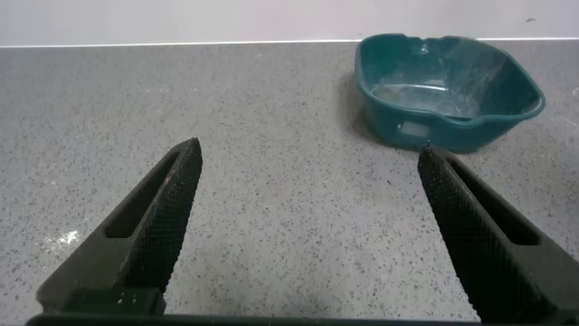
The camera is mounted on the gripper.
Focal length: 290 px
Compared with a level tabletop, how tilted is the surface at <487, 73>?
72 deg
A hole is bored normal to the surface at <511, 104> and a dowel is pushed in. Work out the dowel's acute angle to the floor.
10 deg
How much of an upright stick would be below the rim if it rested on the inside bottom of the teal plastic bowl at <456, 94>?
3.0 inches
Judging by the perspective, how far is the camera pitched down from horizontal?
46 deg
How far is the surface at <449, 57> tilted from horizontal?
72 deg
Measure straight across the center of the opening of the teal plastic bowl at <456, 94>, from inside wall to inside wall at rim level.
8.0 inches
